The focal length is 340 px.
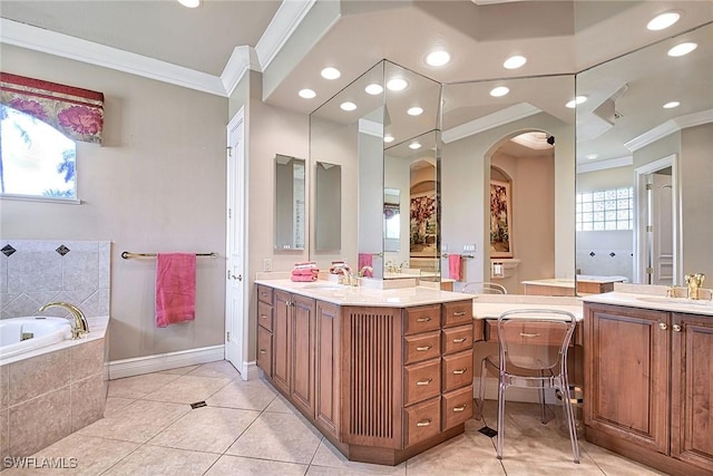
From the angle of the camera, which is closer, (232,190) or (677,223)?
(677,223)

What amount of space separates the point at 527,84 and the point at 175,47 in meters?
2.82

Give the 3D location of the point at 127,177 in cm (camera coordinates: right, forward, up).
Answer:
(-199, 299, 52)

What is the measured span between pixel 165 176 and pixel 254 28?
1.53 m

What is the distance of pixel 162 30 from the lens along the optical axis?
2.64 m

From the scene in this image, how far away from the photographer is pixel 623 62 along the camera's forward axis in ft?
7.39

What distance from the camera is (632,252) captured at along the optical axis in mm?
2330

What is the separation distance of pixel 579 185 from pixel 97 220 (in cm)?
380

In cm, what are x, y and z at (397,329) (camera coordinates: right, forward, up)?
(21, 180, -48)

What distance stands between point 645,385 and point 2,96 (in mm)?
4542

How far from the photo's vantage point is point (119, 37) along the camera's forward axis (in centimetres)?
273

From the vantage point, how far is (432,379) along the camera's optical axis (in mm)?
1891

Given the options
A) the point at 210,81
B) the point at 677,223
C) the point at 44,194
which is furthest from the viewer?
the point at 210,81

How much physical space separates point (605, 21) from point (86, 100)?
368 centimetres

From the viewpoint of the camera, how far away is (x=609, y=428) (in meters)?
1.92

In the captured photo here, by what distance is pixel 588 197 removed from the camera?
8.11 ft

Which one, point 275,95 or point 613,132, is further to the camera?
point 275,95

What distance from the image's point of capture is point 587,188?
2.47m

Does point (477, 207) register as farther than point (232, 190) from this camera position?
No

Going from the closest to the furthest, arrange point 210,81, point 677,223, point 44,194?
1. point 677,223
2. point 44,194
3. point 210,81

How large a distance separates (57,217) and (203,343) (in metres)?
1.60

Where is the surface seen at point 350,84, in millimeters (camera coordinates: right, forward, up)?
(-48, 2688, 1202)

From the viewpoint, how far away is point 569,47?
2.16 m
